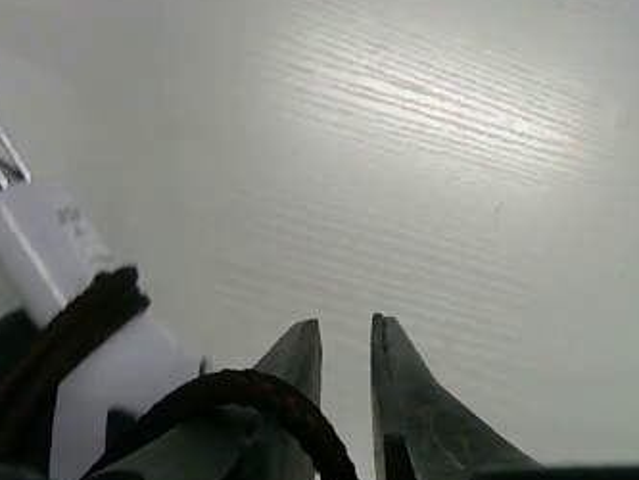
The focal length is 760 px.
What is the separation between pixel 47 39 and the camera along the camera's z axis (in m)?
0.305

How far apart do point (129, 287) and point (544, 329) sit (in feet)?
0.668

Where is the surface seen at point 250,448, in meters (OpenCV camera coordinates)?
(-0.008, 0.023, 0.085)

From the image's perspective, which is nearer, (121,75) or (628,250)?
(121,75)

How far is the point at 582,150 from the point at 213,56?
0.539 feet

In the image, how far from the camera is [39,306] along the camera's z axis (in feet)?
0.581

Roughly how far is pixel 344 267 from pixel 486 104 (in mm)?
94

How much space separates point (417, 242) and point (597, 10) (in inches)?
5.26

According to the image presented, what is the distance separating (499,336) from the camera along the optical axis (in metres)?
0.325

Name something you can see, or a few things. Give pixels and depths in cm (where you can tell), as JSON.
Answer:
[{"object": "cable", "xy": [258, 398]}, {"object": "white slider", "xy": [43, 240], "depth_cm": 17.9}]

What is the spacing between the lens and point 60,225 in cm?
18.4

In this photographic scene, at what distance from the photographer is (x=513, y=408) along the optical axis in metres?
0.325

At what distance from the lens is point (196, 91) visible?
311 mm

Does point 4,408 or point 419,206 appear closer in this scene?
point 4,408

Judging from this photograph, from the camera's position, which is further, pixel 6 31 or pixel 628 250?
pixel 628 250

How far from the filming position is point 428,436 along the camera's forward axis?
0.087 metres

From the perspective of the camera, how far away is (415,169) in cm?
32.1

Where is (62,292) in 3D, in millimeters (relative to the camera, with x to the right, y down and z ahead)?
(-58, 12, 176)
